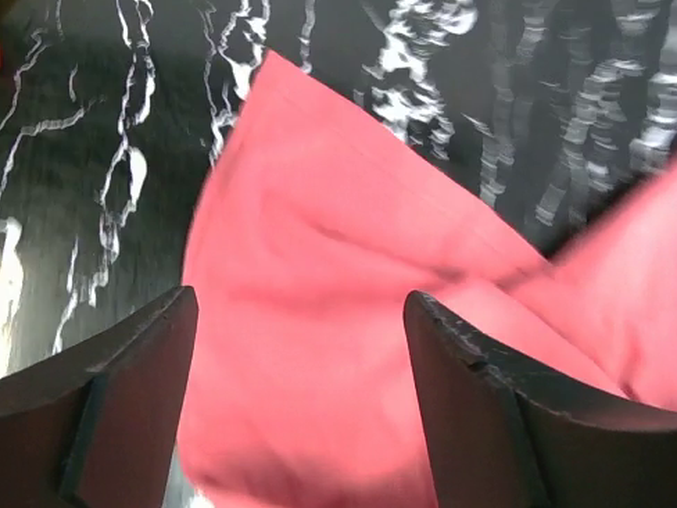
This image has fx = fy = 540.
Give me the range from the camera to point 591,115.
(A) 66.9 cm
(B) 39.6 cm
(B) 39.6 cm
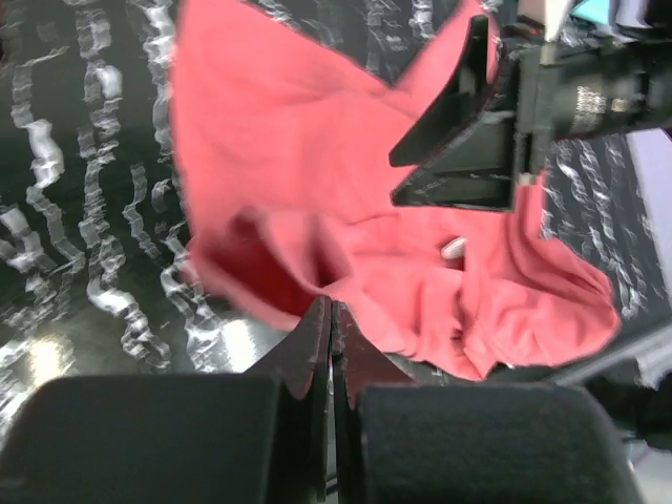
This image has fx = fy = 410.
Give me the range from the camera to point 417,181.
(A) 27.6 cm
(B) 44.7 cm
(A) 27.6 cm
